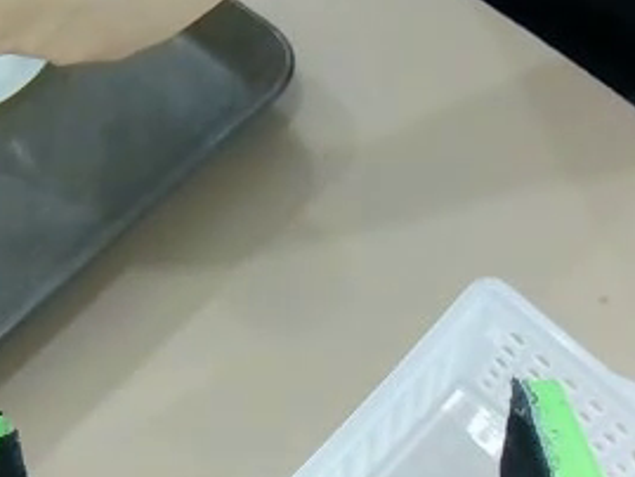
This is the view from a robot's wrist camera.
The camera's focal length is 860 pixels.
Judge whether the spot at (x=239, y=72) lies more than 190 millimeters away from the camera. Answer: yes
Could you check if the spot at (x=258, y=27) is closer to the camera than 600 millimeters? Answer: yes
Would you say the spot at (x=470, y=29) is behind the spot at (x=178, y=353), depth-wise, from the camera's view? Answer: yes
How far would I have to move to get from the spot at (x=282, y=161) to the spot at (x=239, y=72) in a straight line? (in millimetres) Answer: 51 millimeters
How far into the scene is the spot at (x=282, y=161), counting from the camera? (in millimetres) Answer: 392 millimeters
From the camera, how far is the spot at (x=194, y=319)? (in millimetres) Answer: 361 millimeters
